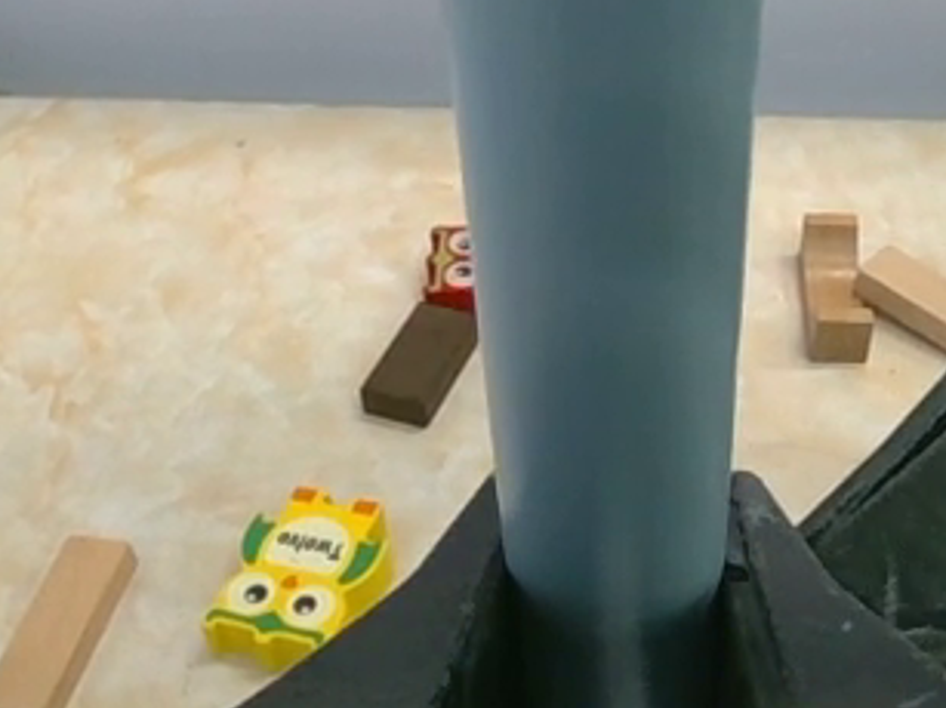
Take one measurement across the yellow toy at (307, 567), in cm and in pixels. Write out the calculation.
Real size ~ 7.6 cm
Edges: (208, 642), (380, 513)
Size in pixels = sqrt((380 - 208)**2 + (642 - 513)**2) = 215 px
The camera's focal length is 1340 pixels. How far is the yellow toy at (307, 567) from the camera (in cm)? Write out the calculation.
Depth = focal length * real size / size in pixels = 1340 * 7.6 / 215 = 47.4 cm
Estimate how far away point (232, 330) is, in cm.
60.5
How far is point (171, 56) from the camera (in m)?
0.80
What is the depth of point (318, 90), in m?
0.81
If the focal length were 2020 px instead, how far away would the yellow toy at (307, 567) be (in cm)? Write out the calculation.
Depth = focal length * real size / size in pixels = 2020 * 7.6 / 215 = 71.4 cm
